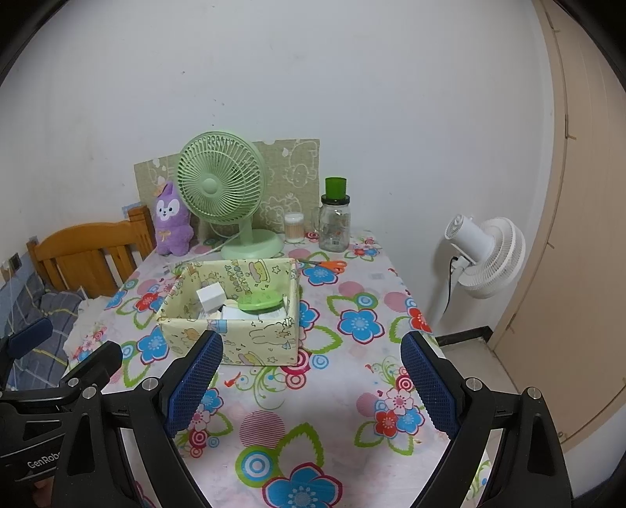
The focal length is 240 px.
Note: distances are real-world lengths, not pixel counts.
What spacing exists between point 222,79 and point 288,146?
0.290 meters

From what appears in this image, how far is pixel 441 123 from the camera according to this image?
0.583m

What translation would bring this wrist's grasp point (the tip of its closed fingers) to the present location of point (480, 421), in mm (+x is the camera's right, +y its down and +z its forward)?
(52, 12, -79)

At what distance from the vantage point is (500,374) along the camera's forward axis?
948 millimetres

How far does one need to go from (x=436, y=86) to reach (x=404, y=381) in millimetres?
802

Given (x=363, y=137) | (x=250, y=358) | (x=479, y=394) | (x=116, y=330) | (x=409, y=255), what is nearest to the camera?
(x=479, y=394)

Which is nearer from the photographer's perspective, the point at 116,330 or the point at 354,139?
the point at 116,330

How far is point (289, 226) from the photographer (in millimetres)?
656

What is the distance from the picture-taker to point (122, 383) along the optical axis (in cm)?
27.1

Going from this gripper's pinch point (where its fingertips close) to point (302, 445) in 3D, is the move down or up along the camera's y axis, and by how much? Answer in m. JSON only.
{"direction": "down", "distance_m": 0.175}

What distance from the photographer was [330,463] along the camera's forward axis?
0.209 metres

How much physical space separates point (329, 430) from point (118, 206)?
0.904m

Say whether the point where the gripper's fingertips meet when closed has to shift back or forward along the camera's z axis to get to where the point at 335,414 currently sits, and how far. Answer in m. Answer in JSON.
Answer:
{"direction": "forward", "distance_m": 0.136}

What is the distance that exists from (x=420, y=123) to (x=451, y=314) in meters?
0.891

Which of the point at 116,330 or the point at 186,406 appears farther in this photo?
the point at 116,330

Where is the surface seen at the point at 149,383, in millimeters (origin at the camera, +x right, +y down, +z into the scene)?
(-60, 43, 67)

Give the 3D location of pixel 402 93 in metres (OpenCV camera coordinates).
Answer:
(0.269, -0.514, 0.537)

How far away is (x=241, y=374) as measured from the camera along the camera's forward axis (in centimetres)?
32.0

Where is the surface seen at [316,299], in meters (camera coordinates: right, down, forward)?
(0.011, 0.062, 0.465)

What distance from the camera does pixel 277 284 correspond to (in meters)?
0.425

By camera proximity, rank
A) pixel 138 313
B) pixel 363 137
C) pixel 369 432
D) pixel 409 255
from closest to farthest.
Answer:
pixel 369 432, pixel 138 313, pixel 363 137, pixel 409 255

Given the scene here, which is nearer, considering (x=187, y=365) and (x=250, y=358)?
(x=187, y=365)

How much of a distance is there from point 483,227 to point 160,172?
106.9 centimetres

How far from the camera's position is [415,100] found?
21.52 inches

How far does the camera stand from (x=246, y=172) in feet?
1.436

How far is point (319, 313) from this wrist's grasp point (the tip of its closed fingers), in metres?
0.306

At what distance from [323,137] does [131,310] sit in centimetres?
66.3
